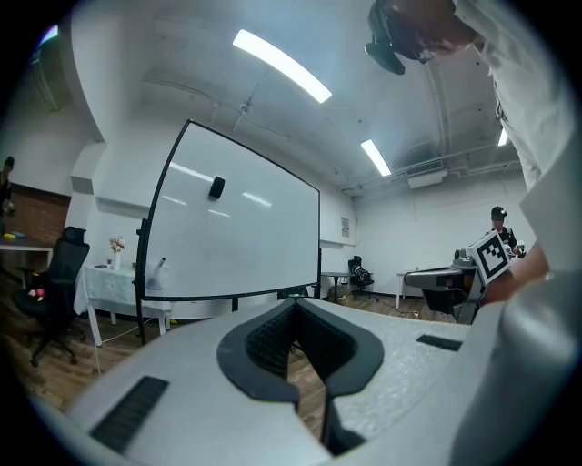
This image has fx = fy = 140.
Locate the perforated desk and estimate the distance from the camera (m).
Not in this picture
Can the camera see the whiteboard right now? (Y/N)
Y
